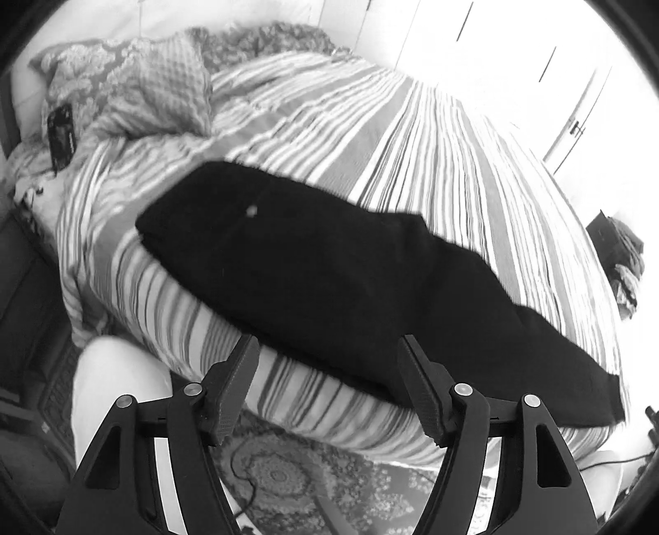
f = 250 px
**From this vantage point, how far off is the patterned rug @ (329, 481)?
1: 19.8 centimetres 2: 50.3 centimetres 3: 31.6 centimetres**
2

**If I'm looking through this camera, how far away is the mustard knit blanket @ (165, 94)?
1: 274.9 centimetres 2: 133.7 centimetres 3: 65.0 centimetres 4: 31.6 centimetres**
4

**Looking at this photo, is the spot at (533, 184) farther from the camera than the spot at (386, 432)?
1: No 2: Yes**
2

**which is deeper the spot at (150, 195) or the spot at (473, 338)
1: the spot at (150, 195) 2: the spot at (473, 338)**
1

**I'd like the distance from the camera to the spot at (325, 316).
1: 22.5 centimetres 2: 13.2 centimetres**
1

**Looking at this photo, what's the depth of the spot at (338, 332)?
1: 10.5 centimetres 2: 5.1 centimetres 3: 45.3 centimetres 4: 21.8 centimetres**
4

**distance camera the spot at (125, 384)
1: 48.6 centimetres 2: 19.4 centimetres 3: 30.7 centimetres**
2

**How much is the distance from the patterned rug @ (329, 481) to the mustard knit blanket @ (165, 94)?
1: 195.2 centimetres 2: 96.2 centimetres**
2

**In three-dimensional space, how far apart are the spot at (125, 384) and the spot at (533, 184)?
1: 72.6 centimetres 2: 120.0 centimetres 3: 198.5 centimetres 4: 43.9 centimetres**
2

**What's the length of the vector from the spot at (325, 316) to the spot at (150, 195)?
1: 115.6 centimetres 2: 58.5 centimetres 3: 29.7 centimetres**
3

